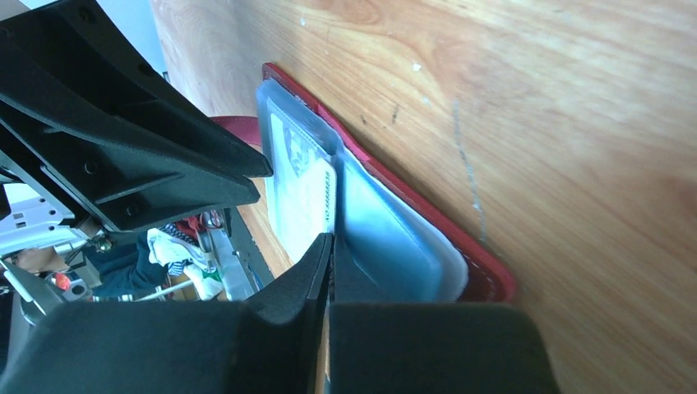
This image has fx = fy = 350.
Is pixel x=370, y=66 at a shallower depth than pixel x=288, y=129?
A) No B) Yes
B
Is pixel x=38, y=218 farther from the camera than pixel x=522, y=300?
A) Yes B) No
A
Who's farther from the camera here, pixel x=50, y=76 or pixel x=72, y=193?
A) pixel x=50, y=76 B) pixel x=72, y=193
B
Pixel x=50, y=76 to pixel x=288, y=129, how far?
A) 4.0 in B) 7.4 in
A
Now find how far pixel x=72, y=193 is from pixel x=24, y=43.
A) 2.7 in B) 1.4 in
A
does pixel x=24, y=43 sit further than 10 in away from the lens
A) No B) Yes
A
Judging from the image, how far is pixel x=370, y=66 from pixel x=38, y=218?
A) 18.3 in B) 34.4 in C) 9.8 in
A
